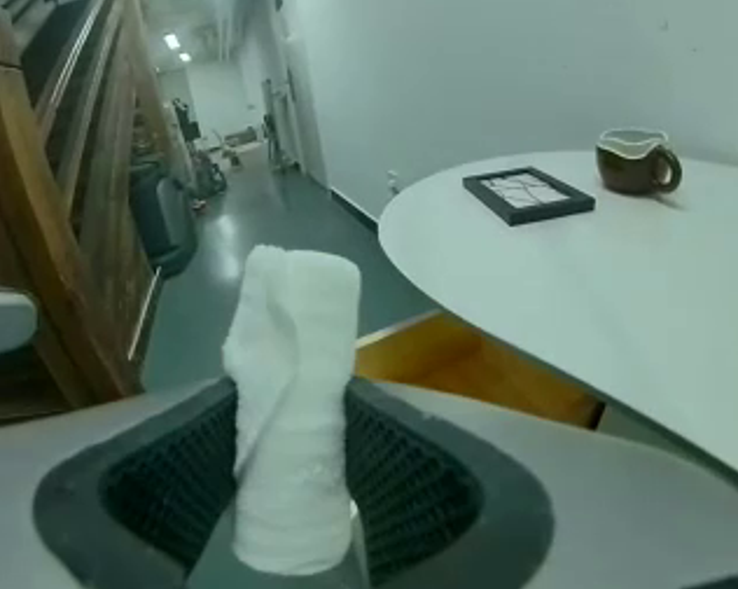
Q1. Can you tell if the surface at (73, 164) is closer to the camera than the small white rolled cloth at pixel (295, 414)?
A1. No.

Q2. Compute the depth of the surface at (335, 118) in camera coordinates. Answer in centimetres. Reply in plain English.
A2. Measured from the camera, the surface at (335, 118) is 213.1 cm away.

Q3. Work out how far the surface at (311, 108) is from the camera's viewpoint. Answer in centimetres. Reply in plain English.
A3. The camera is separated from the surface at (311, 108) by 254.2 cm.

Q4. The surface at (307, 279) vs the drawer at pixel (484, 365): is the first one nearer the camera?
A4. Yes.

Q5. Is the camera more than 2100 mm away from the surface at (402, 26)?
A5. No.

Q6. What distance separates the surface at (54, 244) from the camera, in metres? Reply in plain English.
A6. The camera sees the surface at (54, 244) at a depth of 0.579 m.

